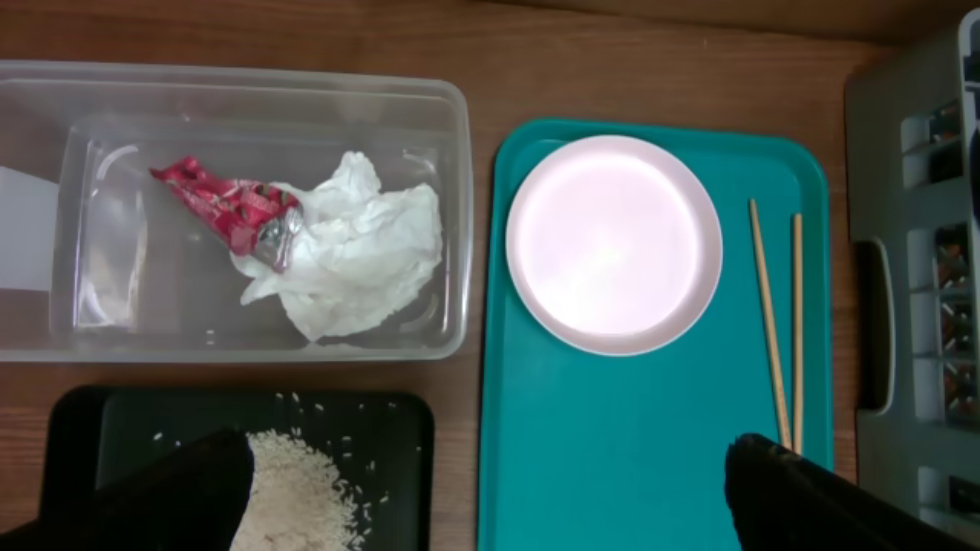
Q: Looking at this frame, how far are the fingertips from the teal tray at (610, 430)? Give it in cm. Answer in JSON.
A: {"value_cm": 35.5}
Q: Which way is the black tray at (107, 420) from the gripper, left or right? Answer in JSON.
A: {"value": "left"}
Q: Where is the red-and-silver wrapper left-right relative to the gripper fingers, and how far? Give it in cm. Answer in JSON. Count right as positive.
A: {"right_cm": -17.6}
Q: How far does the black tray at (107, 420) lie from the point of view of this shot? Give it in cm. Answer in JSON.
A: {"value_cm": 38.4}
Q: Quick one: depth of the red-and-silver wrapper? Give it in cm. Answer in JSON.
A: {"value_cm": 35.7}
